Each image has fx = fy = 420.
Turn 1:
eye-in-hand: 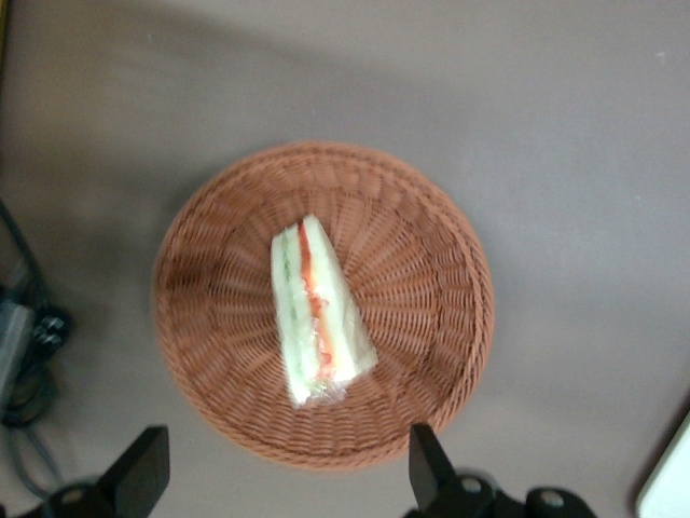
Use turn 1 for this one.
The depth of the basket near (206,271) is 389 mm.
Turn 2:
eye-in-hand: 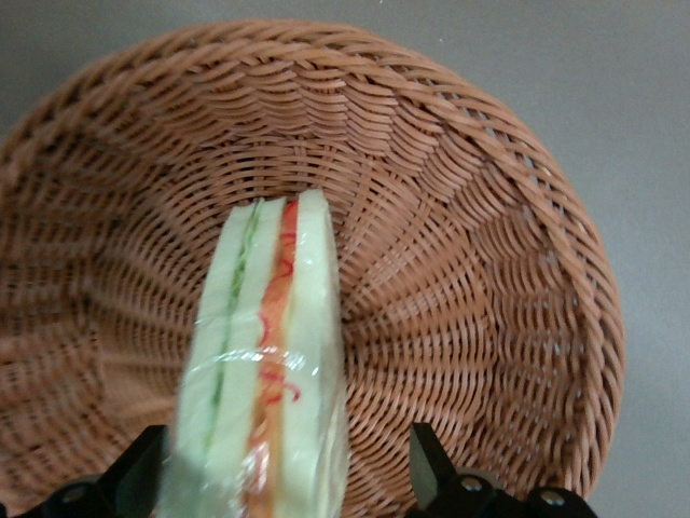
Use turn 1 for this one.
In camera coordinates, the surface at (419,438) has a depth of 130 mm.
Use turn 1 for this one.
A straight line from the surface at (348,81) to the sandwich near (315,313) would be 210 mm long.
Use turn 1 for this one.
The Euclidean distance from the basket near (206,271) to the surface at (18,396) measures 254 mm.
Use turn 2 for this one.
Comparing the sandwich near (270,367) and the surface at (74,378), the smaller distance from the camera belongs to the sandwich near (270,367).
